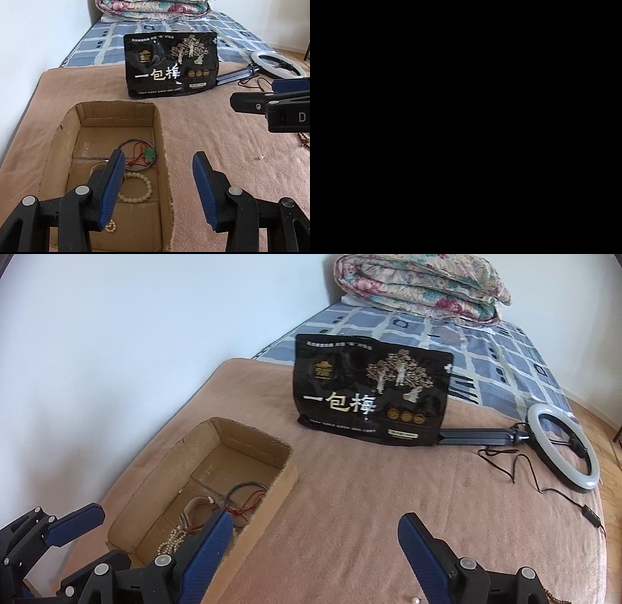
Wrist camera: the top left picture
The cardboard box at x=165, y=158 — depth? 25.8 centimeters
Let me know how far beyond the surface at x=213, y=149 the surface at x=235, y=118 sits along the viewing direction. 6.1 centimeters
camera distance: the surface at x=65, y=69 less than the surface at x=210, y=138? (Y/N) N
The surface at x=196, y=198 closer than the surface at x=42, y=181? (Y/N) N
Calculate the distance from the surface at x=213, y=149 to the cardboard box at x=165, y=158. 12.6 centimeters
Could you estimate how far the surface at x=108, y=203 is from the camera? 8.0 centimeters
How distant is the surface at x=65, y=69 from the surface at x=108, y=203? 55.0 centimeters
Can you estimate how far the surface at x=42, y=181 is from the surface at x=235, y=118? 40.0 centimeters
